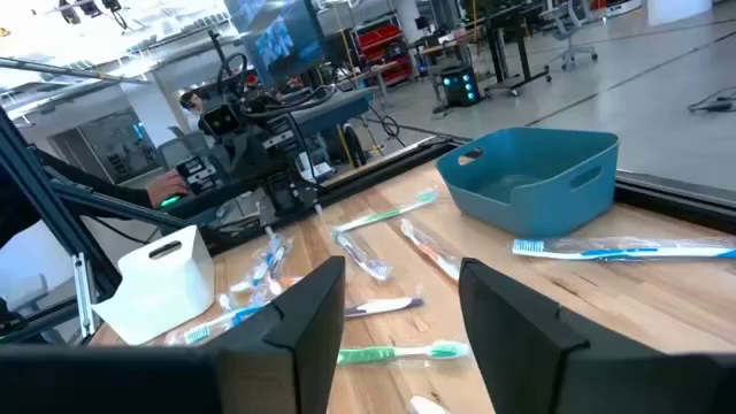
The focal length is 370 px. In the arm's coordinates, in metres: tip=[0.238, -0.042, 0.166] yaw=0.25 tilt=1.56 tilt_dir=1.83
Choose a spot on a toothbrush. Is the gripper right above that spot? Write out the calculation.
Toothbrush: pixel (445, 350)
Spot straight below the gripper: below the picture
Error right in the picture ≈ -0.004 m
Error up in the picture ≈ 0.151 m
Picture right, in the arm's axes = (cos(yaw), sin(yaw)) = (cos(0.25), sin(0.25)) = (0.969, 0.247)
Picture up, in the arm's axes = (-sin(yaw), cos(yaw)) = (-0.247, 0.969)
Move = error right × picture right + error up × picture up = -0.004 × (0.969, 0.247) + 0.151 × (-0.247, 0.969) = (-0.041, 0.145) m
Goal = tip + move = (0.238, -0.042) + (-0.041, 0.145) = (0.197, 0.103) m
Length of the move = √((-0.041)² + 0.145²) = 0.151 m
Lined up (within 0.02 m)? 0.151 ≥ 0.02, so no
